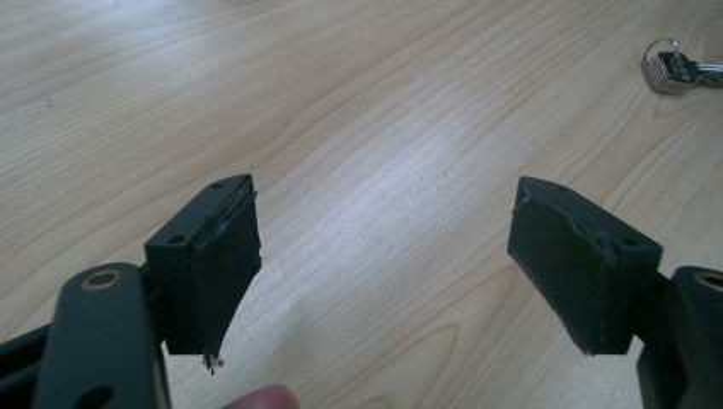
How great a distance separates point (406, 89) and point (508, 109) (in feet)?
0.193

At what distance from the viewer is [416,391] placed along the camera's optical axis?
0.140 meters

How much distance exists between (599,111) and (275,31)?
0.644 ft

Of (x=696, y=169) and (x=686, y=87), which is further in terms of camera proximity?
(x=686, y=87)

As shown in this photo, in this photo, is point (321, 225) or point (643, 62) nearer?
point (321, 225)

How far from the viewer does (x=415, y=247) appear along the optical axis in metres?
0.166

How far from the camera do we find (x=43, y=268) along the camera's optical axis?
14.9cm

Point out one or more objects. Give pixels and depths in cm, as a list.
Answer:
- key (676,70): 21.9 cm

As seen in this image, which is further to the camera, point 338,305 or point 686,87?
point 686,87

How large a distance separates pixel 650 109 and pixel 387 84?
6.18 inches

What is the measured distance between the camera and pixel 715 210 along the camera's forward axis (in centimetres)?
18.9

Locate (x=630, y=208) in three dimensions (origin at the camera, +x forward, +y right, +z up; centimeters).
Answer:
(18.5, 13.5, -0.2)

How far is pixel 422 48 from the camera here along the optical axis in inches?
8.83

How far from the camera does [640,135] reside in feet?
0.683

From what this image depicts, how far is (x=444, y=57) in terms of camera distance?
0.731 feet

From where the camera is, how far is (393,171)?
18.3 centimetres

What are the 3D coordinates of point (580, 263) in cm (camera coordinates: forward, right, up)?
(7.8, 4.7, -1.2)

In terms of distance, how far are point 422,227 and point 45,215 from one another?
0.541 feet
